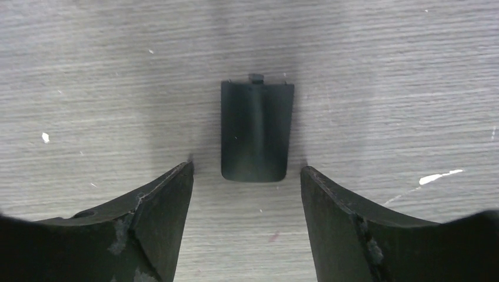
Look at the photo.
how long is the thing, the black battery cover located at x=256, y=130
Answer: About 6.1 cm
How wide do my fingers need to spread to hold the black battery cover located at x=256, y=130?
Answer: About 3.8 cm
